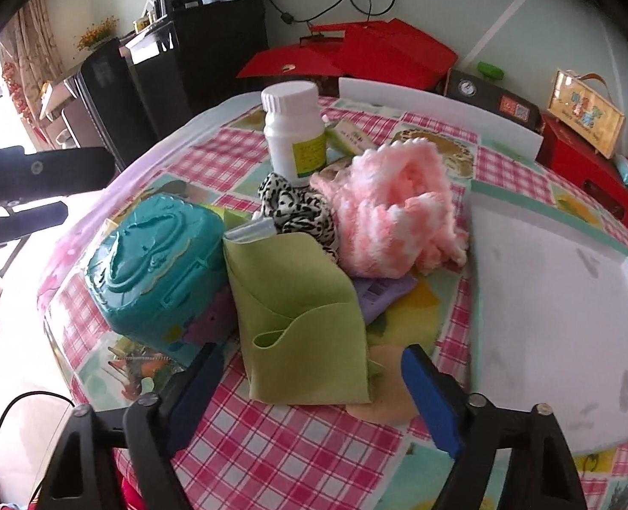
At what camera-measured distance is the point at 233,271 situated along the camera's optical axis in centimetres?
11.8

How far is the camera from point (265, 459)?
117mm

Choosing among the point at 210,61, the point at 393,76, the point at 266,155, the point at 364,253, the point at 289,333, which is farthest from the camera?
the point at 210,61

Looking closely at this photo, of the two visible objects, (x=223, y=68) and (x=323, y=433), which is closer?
(x=323, y=433)

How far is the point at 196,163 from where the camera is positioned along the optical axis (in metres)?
0.314

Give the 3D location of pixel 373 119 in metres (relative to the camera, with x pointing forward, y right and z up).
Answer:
(0.357, 0.091, 0.209)

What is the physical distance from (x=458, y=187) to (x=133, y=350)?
0.353 m

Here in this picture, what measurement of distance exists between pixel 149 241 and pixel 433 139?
0.358 meters

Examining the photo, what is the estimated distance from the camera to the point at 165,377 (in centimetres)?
15.3

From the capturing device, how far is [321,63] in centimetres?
47.8

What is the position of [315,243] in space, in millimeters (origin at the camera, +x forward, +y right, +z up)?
(149, 1, 7)

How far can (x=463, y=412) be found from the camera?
6.0cm

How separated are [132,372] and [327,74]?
1.953ft

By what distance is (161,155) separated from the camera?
13.84 inches

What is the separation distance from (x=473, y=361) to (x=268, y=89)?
26.7cm

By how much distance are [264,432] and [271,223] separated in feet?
0.397

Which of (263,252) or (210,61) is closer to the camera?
(263,252)

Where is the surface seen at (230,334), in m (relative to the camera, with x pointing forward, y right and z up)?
(0.166, -0.057, -0.053)

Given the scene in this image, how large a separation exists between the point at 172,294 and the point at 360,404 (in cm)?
11.2

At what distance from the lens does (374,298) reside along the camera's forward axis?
16.1 cm

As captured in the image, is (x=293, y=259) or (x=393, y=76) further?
(x=393, y=76)

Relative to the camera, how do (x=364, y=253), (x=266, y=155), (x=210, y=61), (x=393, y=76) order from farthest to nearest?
(x=210, y=61)
(x=393, y=76)
(x=266, y=155)
(x=364, y=253)

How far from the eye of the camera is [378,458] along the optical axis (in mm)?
114
